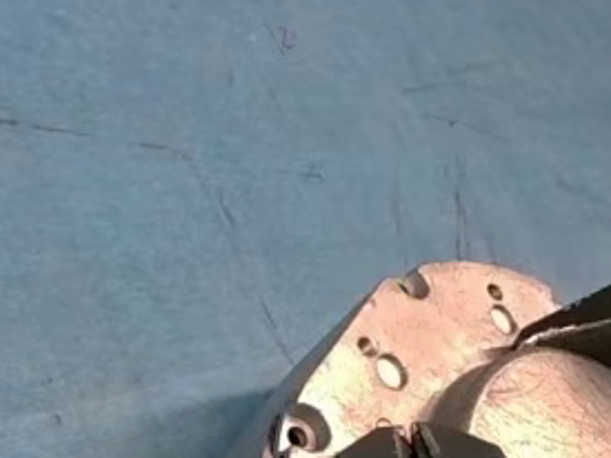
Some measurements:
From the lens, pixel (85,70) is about 18.0 centimetres away.
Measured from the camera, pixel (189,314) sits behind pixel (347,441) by 5.6 centimetres.
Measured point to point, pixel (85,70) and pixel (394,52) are 10.9 centimetres apart.
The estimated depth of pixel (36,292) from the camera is 14.3 centimetres.
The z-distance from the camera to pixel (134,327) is 15.0 centimetres.
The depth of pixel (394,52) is 26.1 centimetres.
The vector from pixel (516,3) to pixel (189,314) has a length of 23.0 centimetres.
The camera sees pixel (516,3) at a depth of 33.9 centimetres.
